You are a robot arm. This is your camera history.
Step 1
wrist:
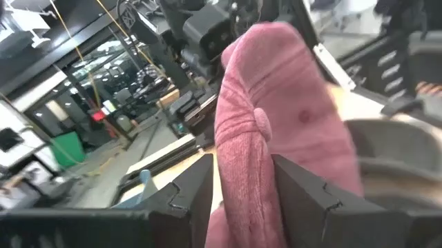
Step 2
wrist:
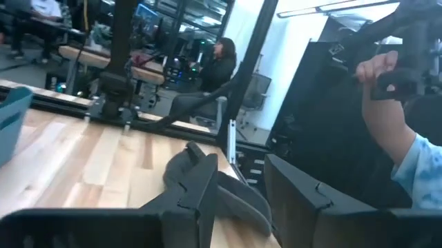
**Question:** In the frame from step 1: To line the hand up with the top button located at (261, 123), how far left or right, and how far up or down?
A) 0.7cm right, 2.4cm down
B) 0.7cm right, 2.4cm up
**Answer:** B

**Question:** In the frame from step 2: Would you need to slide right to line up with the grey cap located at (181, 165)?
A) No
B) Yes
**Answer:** A

